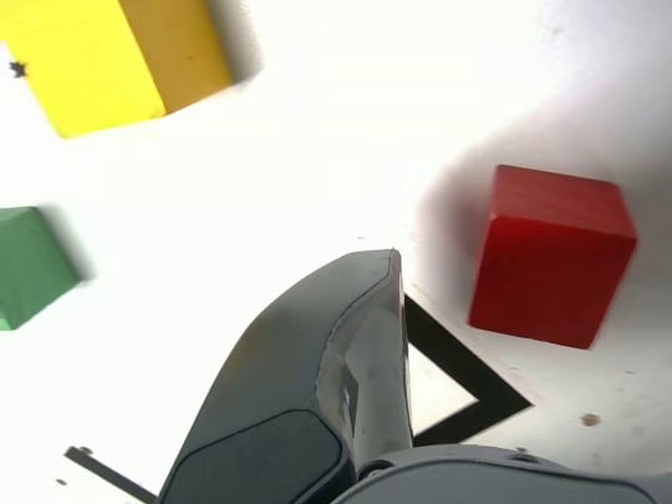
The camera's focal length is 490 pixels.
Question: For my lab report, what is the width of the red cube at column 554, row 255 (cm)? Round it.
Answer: 4

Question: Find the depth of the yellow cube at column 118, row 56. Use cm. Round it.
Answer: 13

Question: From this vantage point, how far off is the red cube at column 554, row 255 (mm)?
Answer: 135

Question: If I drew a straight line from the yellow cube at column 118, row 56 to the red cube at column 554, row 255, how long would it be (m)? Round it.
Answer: 0.13

